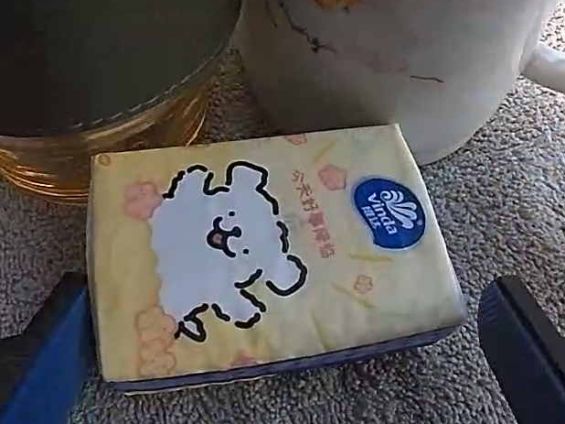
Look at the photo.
What is the maximum extent of the yellow tissue pack seen at x=290, y=252 (centimetres)?
=> 7cm.
Let me know the depth of the yellow tissue pack seen at x=290, y=252. (Unit: centimetres)
=> 11cm.
